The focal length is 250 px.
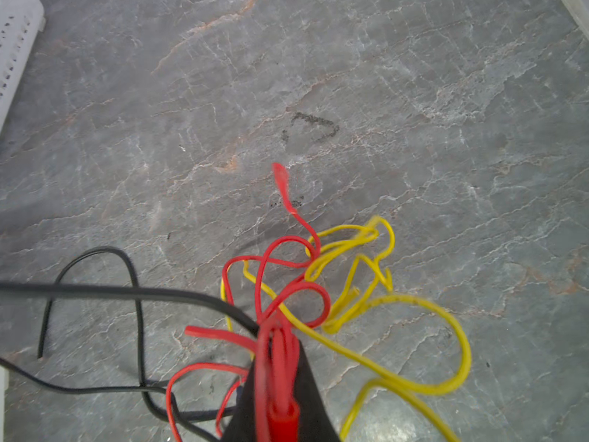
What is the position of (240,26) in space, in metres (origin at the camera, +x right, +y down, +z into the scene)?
(-0.055, -0.183, 0.239)

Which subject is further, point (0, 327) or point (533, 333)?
point (0, 327)

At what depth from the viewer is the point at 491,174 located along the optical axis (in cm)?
19.6

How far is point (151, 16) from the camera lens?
0.25 meters

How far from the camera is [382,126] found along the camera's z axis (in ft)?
0.69

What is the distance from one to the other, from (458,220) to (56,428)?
33.6 centimetres

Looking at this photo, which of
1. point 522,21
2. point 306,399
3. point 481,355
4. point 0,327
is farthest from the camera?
point 522,21

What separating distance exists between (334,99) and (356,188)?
7.8 centimetres

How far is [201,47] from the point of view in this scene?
23.8 centimetres

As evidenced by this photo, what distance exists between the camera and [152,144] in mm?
221

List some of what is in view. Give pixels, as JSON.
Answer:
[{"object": "black cable", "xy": [91, 291]}]

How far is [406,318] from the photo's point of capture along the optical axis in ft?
0.59

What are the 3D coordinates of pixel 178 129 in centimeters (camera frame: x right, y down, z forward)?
(-10.9, -8.1, 22.2)

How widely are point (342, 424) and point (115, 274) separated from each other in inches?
7.99

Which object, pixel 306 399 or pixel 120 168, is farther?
pixel 120 168

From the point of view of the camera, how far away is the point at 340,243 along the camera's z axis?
19.3 cm

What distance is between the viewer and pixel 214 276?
0.20 metres

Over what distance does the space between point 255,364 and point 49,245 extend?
24.6 cm
